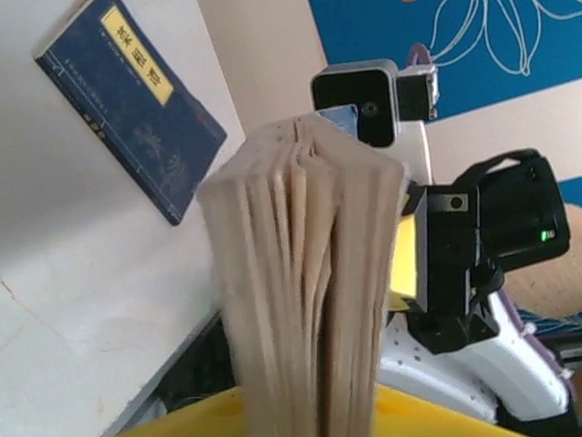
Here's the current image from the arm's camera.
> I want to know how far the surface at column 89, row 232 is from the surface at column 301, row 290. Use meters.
The distance is about 0.353 metres.
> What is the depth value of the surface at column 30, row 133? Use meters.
It's roughly 0.348 metres from the lens.
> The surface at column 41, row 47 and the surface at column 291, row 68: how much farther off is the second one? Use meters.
Close to 0.337 metres.
